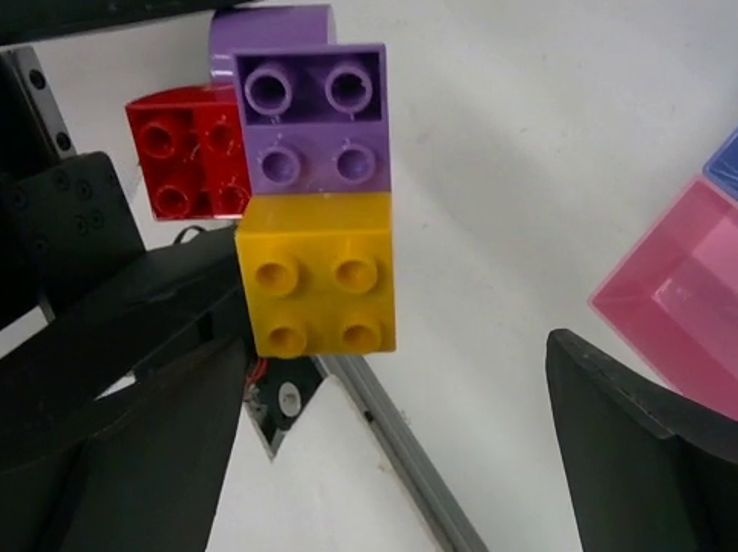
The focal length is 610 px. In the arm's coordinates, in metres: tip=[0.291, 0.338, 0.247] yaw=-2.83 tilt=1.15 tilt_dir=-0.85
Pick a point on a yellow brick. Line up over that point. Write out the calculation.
Yellow brick: at (316, 253)
Spot straight below the gripper: (650, 337)
Gap right in the image: about 0.008 m, after correcting for the viewing angle (in raw pixels, the point is left of the landing spot)
Gap up in the image: about 0.018 m
Image right, in the arm's axes = (cos(yaw), sin(yaw)) = (cos(-2.83), sin(-2.83)) = (-0.952, -0.307)
Image up, in the arm's axes = (-sin(yaw), cos(yaw)) = (0.307, -0.952)
Move = gap right * image right + gap up * image up = 0.008 * (-0.952, -0.307) + 0.018 * (0.307, -0.952) = (-0.002, -0.020) m
New position = tip + move = (0.291, 0.338) + (-0.002, -0.020) = (0.289, 0.318) m
Distance to move = sqrt((-0.002)^2 + (-0.020)^2) = 0.02010 m
Lined up before moving (within 0.02 m)? 0.02010 >= 0.02, so no
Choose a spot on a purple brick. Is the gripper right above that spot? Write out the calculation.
Purple brick: at (313, 101)
Spot straight below the gripper: (650, 337)
Gap right in the image: about 0.004 m
Gap up in the image: about 0.052 m
Image right, in the arm's axes = (cos(yaw), sin(yaw)) = (cos(-2.83), sin(-2.83)) = (-0.952, -0.307)
Image up, in the arm's axes = (-sin(yaw), cos(yaw)) = (0.307, -0.952)
Move = gap right * image right + gap up * image up = 0.004 * (-0.952, -0.307) + 0.052 * (0.307, -0.952) = (0.012, -0.051) m
New position = tip + move = (0.291, 0.338) + (0.012, -0.051) = (0.303, 0.287) m
Distance to move = sqrt(0.012^2 + (-0.051)^2) = 0.052 m
Lined up (within 0.02 m)? 0.052 >= 0.02, so no
